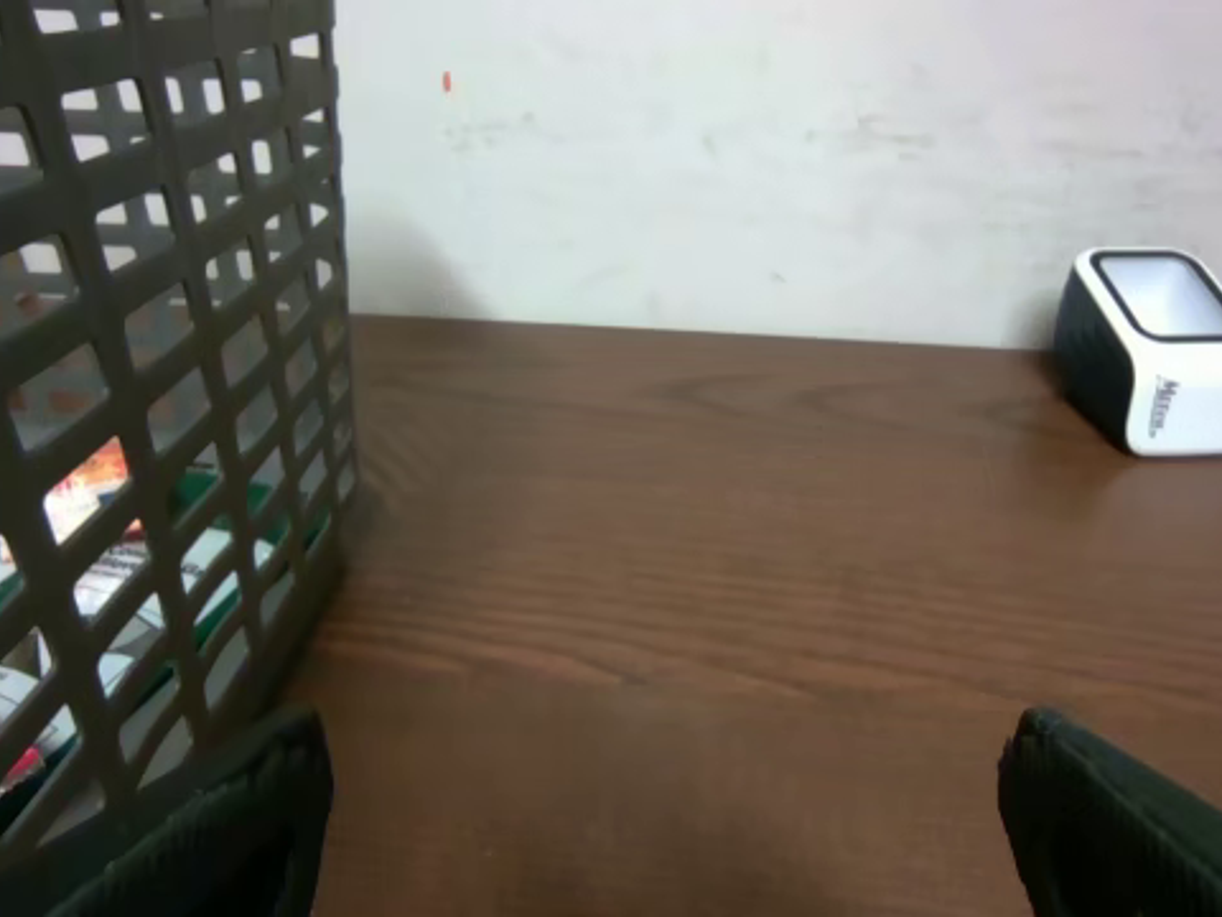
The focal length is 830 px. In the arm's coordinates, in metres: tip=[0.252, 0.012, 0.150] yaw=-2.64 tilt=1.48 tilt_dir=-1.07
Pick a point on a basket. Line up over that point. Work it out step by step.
Basket: pixel (120, 332)
Going straight down, the gripper lands: below the image
Offset right in the image ≈ -0.119 m
Offset up in the image ≈ 0.105 m
Image right, in the arm's axes = (cos(yaw), sin(yaw)) = (cos(-2.64), sin(-2.64)) = (-0.877, -0.481)
Image up, in the arm's axes = (-sin(yaw), cos(yaw)) = (0.481, -0.877)
Move = offset right · image right + offset up · image up = -0.119 · (-0.877, -0.481) + 0.105 · (0.481, -0.877) = (0.155, -0.035) m
Target = tip + move = (0.252, 0.012) + (0.155, -0.035) = (0.407, -0.023) m
Distance to move = √(0.155² + (-0.035)²) = 0.159 m
Lined up before moving (within 0.02 m)? 0.159 ≥ 0.02, so no
